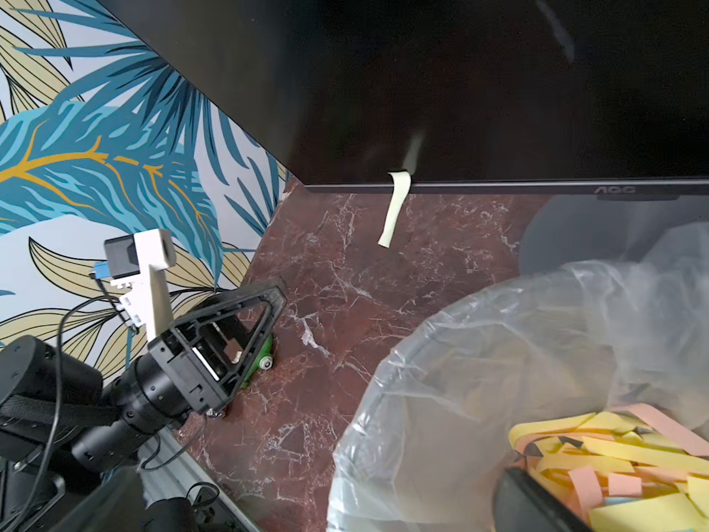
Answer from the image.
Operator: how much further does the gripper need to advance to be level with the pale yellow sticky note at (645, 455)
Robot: About 13.2 centimeters, forward only.
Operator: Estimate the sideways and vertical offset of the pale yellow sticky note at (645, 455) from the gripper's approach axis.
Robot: Move the gripper 24.4 centimeters right and 15.1 centimeters down.
